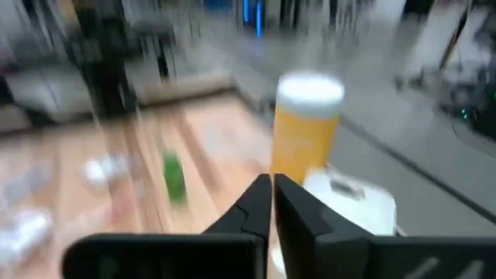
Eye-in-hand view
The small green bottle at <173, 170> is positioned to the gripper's left.
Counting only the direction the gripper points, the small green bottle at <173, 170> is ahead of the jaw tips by 296mm.
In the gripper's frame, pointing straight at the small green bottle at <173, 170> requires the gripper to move down.
